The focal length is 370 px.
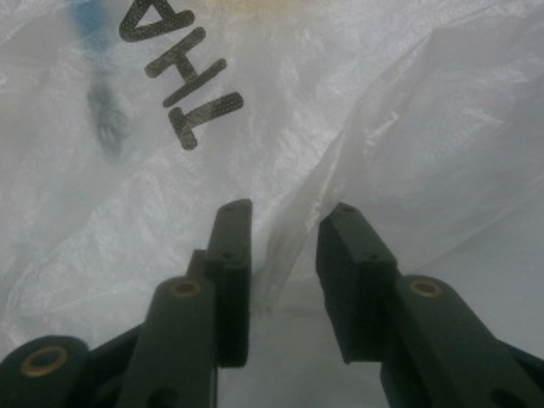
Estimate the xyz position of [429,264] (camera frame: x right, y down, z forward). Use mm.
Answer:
(47, 18, 112)

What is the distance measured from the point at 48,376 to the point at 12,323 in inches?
4.35

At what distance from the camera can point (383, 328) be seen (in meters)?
0.075

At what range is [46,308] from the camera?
136 millimetres

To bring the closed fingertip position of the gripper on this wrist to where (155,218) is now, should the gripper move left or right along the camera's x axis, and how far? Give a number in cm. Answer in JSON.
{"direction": "left", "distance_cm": 4.9}

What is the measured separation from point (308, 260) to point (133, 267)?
67 mm

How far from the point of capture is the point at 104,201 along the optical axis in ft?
0.506

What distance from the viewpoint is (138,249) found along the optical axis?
0.140 meters

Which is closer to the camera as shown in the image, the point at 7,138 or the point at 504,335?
the point at 504,335

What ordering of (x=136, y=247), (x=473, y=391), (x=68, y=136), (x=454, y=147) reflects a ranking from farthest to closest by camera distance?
1. (x=68, y=136)
2. (x=136, y=247)
3. (x=454, y=147)
4. (x=473, y=391)

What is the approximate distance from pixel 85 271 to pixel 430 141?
0.134 meters

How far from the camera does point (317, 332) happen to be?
0.407 ft

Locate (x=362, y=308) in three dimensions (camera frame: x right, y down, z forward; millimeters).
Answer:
(18, 21, 74)

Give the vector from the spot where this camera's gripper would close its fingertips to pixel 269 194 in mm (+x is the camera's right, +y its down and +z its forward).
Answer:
(-4, -10, 12)

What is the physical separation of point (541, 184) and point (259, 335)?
99mm

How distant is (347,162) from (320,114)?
0.022 meters

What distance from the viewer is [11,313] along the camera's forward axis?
0.137 metres

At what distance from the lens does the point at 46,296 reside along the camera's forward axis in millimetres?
138

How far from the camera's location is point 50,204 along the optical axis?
15.8cm

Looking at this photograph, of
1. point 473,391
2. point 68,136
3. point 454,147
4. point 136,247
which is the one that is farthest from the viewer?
point 68,136

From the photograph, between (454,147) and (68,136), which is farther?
(68,136)

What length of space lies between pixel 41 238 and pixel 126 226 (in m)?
0.041

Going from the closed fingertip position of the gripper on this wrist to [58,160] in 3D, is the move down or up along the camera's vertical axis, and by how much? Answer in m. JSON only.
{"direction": "up", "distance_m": 0.026}

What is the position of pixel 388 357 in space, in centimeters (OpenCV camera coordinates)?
(2.3, 3.0, 7.3)

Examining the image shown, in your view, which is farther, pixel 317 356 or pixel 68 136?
pixel 68 136

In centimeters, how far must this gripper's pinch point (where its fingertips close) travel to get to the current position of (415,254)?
4.1

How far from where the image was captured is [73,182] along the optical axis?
0.159 meters
